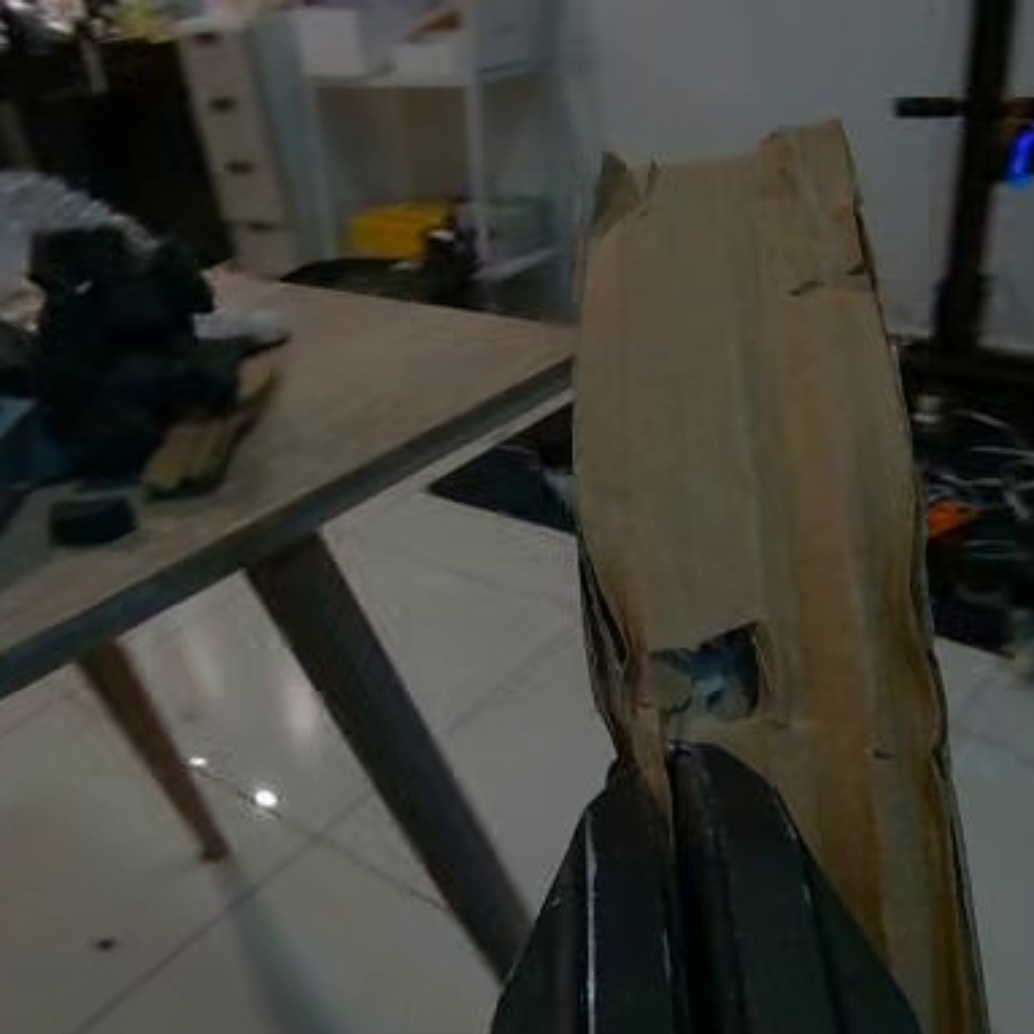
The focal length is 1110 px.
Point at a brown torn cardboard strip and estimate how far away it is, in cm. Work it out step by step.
Location: (749, 492)
Endpoints: (594, 680), (931, 632)
Apparent size = √((931 - 594)² + (680 - 632)²) = 340 px
True size ≈ 4.0 cm
Distance = focal length · true size / apparent size = 1110 · 4.0 / 340 = 13.1 cm
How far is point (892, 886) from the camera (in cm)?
11.7
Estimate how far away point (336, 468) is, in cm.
43.0
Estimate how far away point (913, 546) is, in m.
0.133
